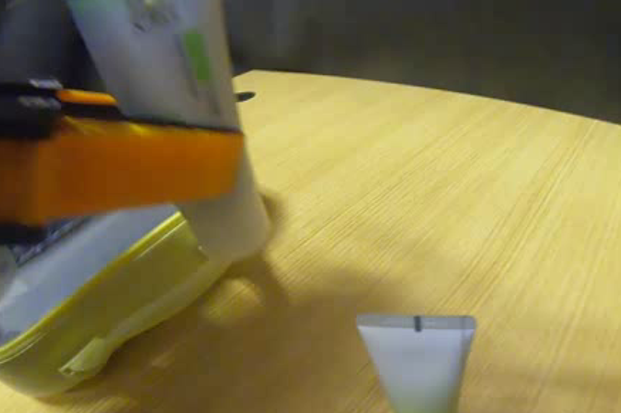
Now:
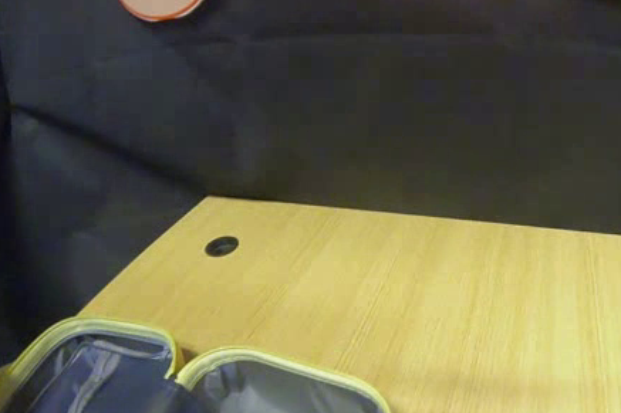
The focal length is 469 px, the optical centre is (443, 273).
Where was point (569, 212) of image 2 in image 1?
[570, 80]
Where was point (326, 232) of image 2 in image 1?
[334, 92]
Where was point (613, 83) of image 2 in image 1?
out of view
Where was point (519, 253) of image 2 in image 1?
[509, 116]
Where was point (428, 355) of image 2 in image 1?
[358, 173]
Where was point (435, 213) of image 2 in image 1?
[440, 81]
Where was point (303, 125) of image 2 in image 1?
out of view
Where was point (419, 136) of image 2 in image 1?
out of view
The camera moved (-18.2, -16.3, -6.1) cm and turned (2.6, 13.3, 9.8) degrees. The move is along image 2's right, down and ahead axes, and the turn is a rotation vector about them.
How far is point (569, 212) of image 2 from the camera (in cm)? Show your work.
In image 1: (570, 80)
Lens distortion: too large to triangulate
Depth ≈ 60.7 cm
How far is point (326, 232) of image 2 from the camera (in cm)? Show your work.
In image 1: (334, 92)
Lens distortion: too large to triangulate
Depth ≈ 64.3 cm
